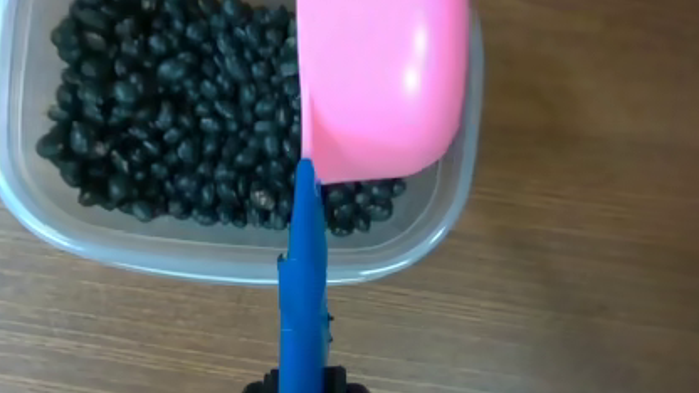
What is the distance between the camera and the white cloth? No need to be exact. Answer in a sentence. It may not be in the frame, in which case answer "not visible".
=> not visible
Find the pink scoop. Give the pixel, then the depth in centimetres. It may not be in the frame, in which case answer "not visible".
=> (383, 46), 11 cm
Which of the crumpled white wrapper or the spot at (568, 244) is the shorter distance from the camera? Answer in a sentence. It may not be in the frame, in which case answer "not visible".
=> not visible
